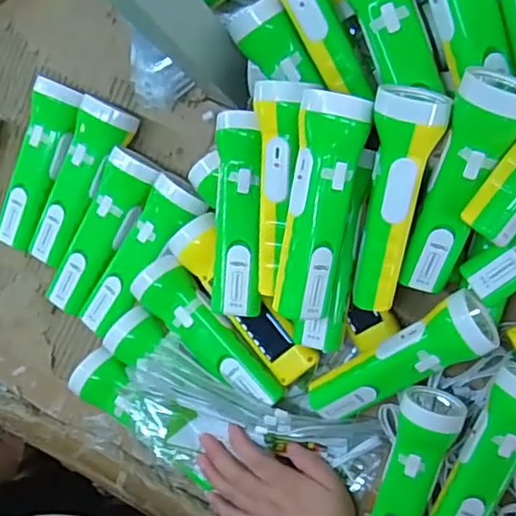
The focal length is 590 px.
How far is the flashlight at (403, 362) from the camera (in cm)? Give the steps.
Edges: (320, 415), (488, 311)
True size ≈ 16.6 cm
Apparent size = sqrt((488 - 320)^2 + (415 - 311)^2) = 198 px
Depth = focal length * true size / apparent size = 590 * 16.6 / 198 = 49.5 cm
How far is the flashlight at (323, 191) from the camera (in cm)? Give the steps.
Edges: (338, 92), (306, 319)
True size ≈ 17.5 cm
Apparent size = sqrt((338 - 306)^2 + (319 - 92)^2) = 229 px
Depth = focal length * true size / apparent size = 590 * 17.5 / 229 = 45.1 cm
